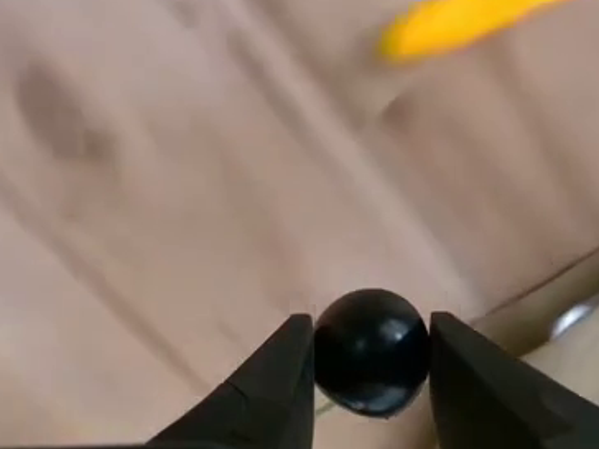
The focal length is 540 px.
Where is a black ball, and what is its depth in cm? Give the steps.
Pixel: (372, 336)
Endpoints: (371, 290), (371, 416)
Size in pixels = 416 - 290 = 126 px
Real size ≈ 2.4 cm
Distance from the camera = focal length · real size / size in pixels = 540 · 2.4 / 126 = 10.3 cm
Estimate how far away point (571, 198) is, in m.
0.18
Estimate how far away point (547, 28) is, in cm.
16.5
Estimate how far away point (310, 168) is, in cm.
16.8
